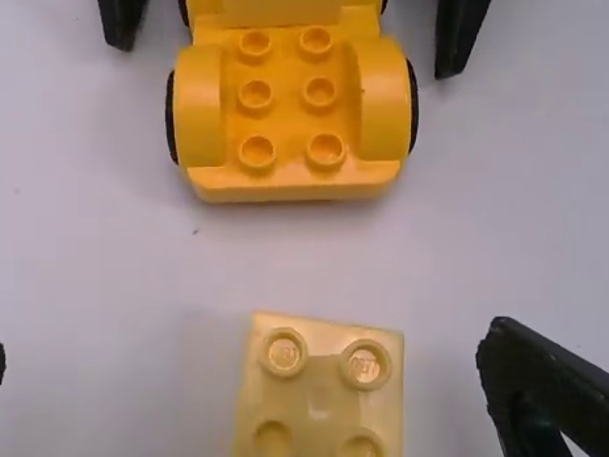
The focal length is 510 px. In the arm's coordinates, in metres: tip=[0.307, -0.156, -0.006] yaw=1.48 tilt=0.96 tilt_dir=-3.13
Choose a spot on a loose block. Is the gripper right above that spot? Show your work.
Loose block: pixel (323, 405)
Going straight down, the gripper lands at: (247, 353)
Offset right in the picture: about 0.014 m
Offset up in the picture: about -0.010 m
Picture right, in the arm's axes = (cos(yaw), sin(yaw)) = (cos(1.48), sin(1.48)) = (0.091, 0.996)
Picture up, in the arm's axes = (-sin(yaw), cos(yaw)) = (-0.996, 0.091)
Move = offset right * picture right + offset up * picture up = 0.014 * (0.091, 0.996) + (-0.010) * (-0.996, 0.091) = (0.011, 0.013) m
New position = tip + move = (0.307, -0.156) + (0.011, 0.013) = (0.318, -0.143) m
Length of the move = sqrt(0.011^2 + 0.013^2) = 0.017 m
Lined up (within 0.02 m)? 0.017 < 0.02, so yes
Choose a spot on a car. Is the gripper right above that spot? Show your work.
Car: pixel (289, 120)
Going straight down, the gripper lands at: (247, 353)
Offset right in the picture: about 0.011 m
Offset up in the picture: about 0.054 m
Picture right, in the arm's axes = (cos(yaw), sin(yaw)) = (cos(1.48), sin(1.48)) = (0.091, 0.996)
Picture up, in the arm's axes = (-sin(yaw), cos(yaw)) = (-0.996, 0.091)
Move = offset right * picture right + offset up * picture up = 0.011 * (0.091, 0.996) + 0.054 * (-0.996, 0.091) = (-0.053, 0.016) m
New position = tip + move = (0.307, -0.156) + (-0.053, 0.016) = (0.254, -0.140) m
Length of the move = sqrt((-0.053)^2 + 0.016^2) = 0.055 m
Lined up (within 0.02 m)? 0.055 >= 0.02, so no
